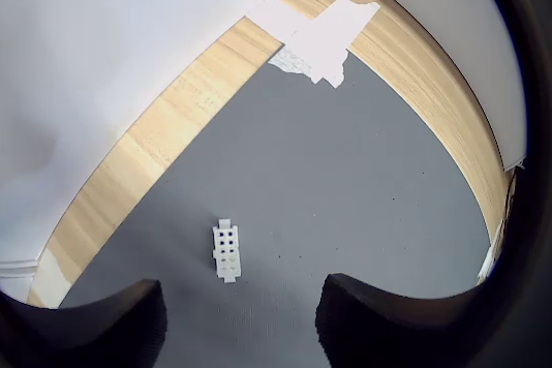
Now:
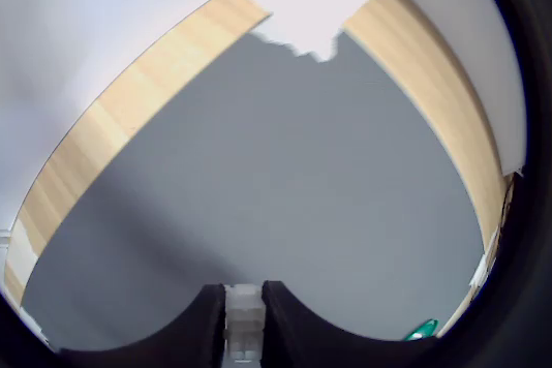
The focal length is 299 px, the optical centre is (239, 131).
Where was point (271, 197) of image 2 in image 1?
[297, 212]
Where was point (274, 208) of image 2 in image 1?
[301, 221]
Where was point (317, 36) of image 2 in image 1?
[328, 62]
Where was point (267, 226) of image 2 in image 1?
[295, 237]
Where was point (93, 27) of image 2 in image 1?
[126, 66]
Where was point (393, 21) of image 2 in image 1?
[393, 38]
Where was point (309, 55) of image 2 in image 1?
[322, 82]
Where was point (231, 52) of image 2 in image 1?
[251, 83]
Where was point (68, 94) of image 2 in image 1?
[101, 130]
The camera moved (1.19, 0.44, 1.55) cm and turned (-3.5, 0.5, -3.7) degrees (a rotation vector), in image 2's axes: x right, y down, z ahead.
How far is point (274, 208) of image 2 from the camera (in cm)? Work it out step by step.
Match in image 1: (301, 221)
Lens distortion: too large to triangulate
Depth by eye ≈ 13.3 cm
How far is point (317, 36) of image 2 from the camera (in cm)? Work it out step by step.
Match in image 1: (328, 62)
Lens distortion: too large to triangulate
Depth by eye ≈ 15.6 cm
